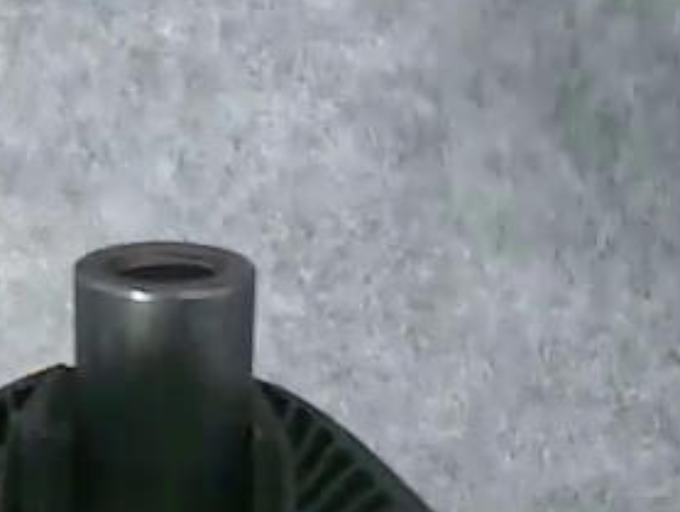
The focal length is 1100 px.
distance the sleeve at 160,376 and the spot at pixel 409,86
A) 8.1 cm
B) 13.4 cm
B
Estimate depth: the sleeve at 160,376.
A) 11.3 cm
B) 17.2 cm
A
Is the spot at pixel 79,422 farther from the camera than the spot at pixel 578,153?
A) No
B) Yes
A
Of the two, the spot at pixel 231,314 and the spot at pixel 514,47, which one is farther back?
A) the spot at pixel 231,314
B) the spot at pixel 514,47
B
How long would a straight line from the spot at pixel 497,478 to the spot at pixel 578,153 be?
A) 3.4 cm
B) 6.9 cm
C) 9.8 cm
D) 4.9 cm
B
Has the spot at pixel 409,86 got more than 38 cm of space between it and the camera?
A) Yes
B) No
B
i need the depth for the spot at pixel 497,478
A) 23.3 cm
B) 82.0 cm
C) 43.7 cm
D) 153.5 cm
A
